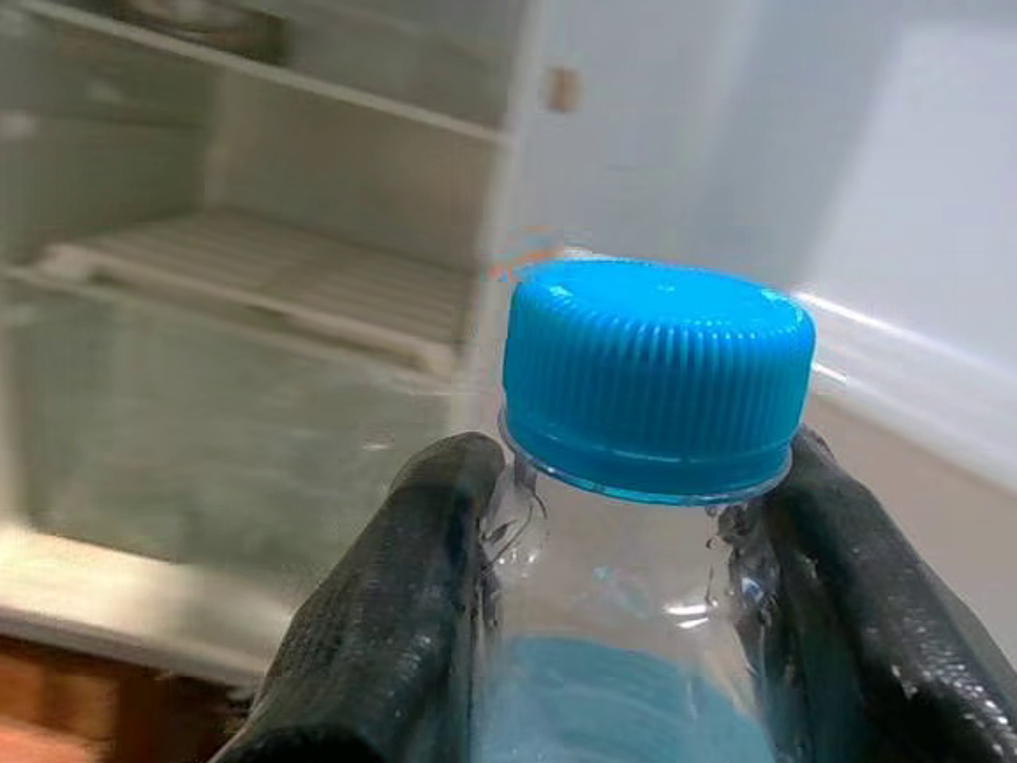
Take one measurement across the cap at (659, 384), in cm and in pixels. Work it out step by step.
Actual size ≈ 3.1 cm
Edge pixels: (502, 361), (802, 405)
Size in pixels = √((802 − 502)² + (405 − 361)²) = 303 px
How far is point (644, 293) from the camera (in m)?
0.072
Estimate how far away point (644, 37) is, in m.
0.253
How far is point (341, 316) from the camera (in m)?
0.523
